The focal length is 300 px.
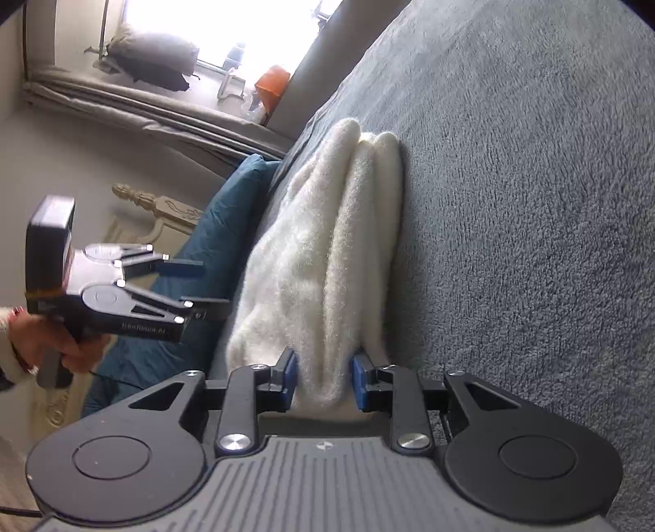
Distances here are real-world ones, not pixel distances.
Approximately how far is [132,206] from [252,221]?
3.286 ft

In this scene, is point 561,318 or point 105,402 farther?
point 105,402

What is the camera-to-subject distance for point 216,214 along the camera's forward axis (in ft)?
3.027

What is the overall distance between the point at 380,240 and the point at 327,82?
1.500 metres

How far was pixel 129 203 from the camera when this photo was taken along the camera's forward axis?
4.683 feet

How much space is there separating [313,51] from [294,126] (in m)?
0.505

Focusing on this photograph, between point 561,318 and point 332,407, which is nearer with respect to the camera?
point 561,318

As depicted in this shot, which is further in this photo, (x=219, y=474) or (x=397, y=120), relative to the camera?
(x=397, y=120)

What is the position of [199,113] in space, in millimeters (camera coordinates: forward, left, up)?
(1483, 749, 1000)

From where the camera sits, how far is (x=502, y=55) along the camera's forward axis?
146 mm

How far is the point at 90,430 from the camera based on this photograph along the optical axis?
0.048 metres

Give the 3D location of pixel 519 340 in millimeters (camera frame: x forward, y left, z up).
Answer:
(98, -74, -22)

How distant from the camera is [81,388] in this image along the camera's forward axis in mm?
1008

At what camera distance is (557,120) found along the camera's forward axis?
10.0 cm

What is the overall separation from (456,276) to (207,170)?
1.841 m

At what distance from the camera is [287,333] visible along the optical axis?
0.182m

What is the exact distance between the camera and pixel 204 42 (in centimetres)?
171.9

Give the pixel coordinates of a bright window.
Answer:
(213, 32)
